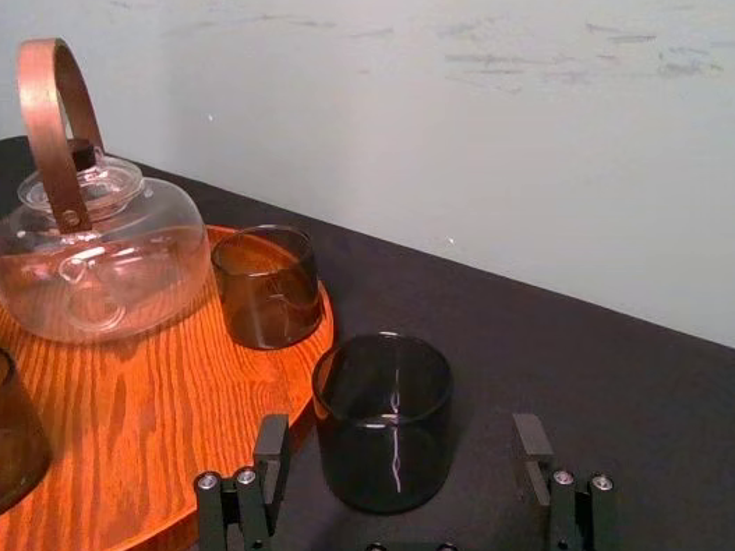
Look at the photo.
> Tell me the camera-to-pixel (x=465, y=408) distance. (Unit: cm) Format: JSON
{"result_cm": 30.9}
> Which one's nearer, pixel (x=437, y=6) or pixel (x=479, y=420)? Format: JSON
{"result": "pixel (x=479, y=420)"}
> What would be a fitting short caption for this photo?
Glass teapot and tinted cups
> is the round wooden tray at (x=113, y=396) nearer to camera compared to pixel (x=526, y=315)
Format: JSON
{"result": true}
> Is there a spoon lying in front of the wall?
No, there is no spoon in view.
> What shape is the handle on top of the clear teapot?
The handle is a tall, curved arch.
